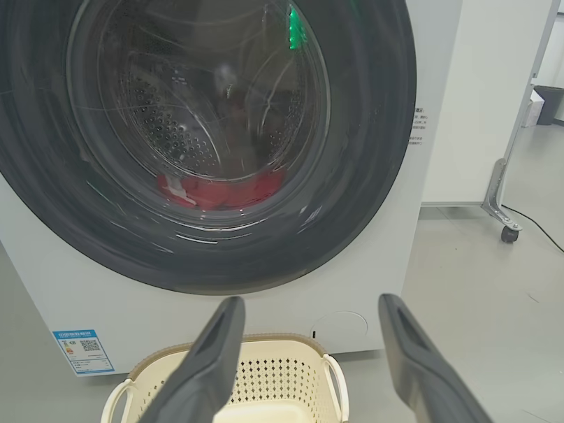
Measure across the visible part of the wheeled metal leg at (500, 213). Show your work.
Real size ≈ 22.6 cm
Opposite edges: (492, 176), (507, 242)
Apparent size = √((507 − 492)² + (242 − 176)²) = 68 px
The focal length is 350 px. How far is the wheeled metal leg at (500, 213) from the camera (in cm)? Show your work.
Distance = focal length × real size / apparent size = 350 × 22.6 / 68 = 116.3 cm
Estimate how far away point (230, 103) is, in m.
0.439
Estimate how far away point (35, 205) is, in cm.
38.9
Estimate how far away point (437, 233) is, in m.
1.103
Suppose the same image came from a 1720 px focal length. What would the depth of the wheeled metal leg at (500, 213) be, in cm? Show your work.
Distance = focal length × real size / apparent size = 1720 × 22.6 / 68 = 571.6 cm
